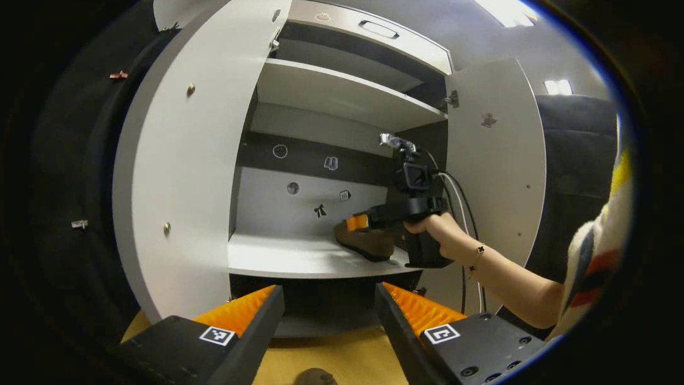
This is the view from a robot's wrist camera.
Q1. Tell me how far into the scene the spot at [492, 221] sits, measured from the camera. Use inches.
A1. ~13.1 in

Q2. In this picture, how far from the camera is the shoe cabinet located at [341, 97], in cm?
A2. ~47.2 cm

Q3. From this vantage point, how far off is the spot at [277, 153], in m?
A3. ~0.582 m

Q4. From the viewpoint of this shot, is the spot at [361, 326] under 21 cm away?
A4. no

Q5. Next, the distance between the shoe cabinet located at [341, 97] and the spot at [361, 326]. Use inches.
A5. ~26.1 in

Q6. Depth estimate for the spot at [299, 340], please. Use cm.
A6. ~41.1 cm

